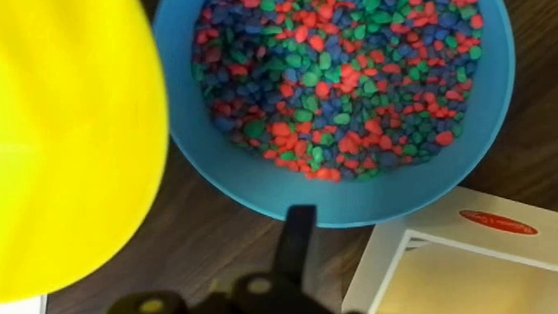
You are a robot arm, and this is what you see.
Judging by eye, the spot at (27, 169) is 26.4 centimetres from the camera.
The depth of the spot at (162, 124) is 18.3 centimetres.
From the lens, the spot at (520, 196) is about 39.3 centimetres away.
The camera is separated from the spot at (194, 2) by 29.9 centimetres.
From where the picture was taken, the spot at (42, 218) is about 24.7 centimetres away.
Judging by eye, the spot at (104, 71) is 24.6 centimetres from the camera.
The straight-line distance between the spot at (104, 71) and the spot at (42, 218) is 6.2 centimetres.
